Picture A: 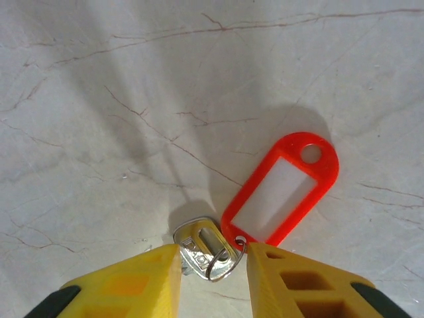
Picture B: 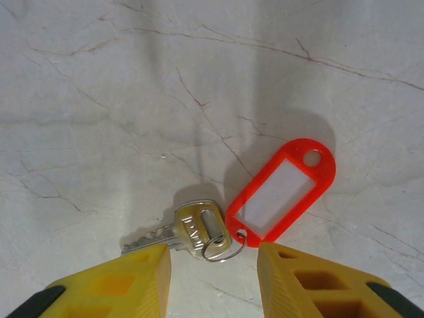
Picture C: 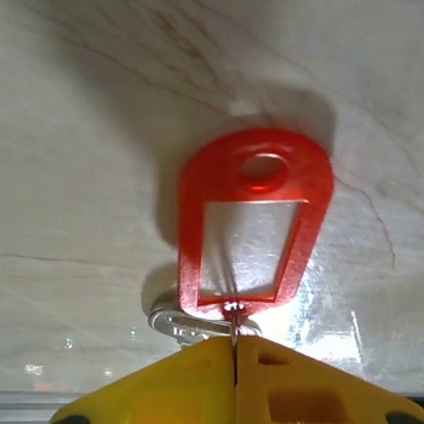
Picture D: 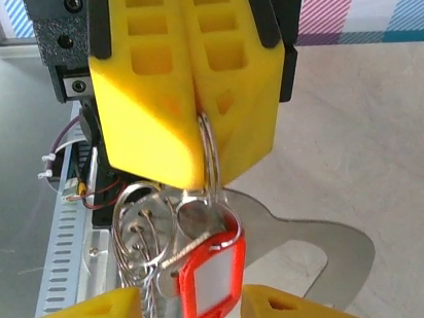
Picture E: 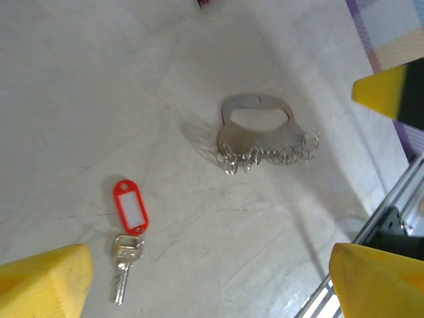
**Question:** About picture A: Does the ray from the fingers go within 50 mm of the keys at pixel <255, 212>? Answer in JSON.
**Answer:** {"answer": true}

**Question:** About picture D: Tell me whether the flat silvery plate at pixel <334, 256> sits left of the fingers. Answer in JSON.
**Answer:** {"answer": false}

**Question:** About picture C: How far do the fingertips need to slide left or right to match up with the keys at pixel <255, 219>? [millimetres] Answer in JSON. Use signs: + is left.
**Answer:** {"left_mm": -3}

